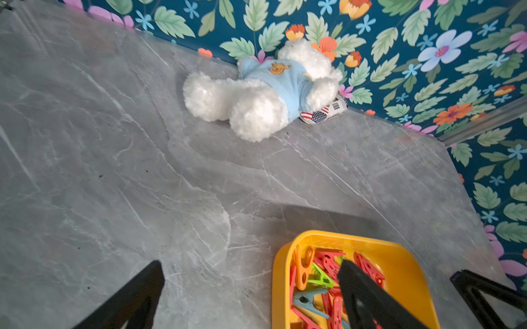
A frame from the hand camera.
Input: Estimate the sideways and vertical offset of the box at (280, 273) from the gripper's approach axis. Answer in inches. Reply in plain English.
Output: In the gripper's own frame, pointing the fingers straight at the box at (280, 273) calls for a shift of 1.3 inches right and 5.2 inches down.
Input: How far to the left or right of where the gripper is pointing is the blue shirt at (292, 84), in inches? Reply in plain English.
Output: Centering the tool tip on the blue shirt at (292, 84) calls for a sideways translation of 2.5 inches right.
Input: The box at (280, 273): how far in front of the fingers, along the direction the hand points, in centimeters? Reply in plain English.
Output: Along where the gripper points, the separation between its tips and the box at (280, 273) is 8.9 centimeters.
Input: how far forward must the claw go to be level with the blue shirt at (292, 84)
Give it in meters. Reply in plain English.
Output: Along where the gripper points, the separation between its tips and the blue shirt at (292, 84) is 0.273 meters.
